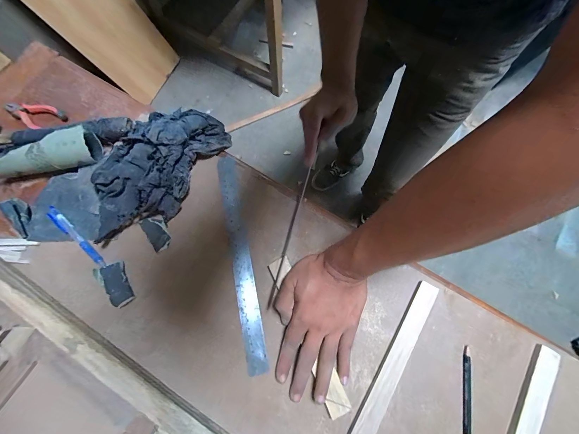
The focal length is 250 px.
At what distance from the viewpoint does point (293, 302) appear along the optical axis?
1.070 ft

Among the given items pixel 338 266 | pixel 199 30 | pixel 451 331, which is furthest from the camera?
pixel 199 30

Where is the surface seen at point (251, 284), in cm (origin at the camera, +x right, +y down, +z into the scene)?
(-5.5, 9.8, 36.3)

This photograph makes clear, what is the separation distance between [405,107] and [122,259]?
69.3cm

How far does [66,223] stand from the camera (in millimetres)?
381

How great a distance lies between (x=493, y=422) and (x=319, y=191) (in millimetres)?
955

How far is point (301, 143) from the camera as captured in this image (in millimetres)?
1371

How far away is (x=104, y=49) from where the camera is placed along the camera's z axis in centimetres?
125.9

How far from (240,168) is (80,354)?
333 millimetres

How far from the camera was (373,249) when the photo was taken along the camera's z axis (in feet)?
0.868

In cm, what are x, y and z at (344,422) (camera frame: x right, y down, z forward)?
(6.9, 25.9, 31.4)

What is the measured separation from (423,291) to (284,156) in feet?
3.711

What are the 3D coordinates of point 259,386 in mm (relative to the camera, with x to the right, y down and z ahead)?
(-39, 224, 330)

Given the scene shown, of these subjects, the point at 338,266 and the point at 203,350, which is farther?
the point at 203,350

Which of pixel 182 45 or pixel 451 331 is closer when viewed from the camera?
pixel 451 331

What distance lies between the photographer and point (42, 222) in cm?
38.0

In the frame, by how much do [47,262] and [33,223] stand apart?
0.070m

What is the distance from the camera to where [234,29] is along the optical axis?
1.408 metres

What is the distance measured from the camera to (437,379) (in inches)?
12.85

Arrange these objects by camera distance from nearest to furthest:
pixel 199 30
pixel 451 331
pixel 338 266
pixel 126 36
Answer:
pixel 338 266 → pixel 451 331 → pixel 126 36 → pixel 199 30

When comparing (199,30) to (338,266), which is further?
(199,30)

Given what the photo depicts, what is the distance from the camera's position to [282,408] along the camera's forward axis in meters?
0.324

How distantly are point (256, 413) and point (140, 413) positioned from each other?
14.2 centimetres
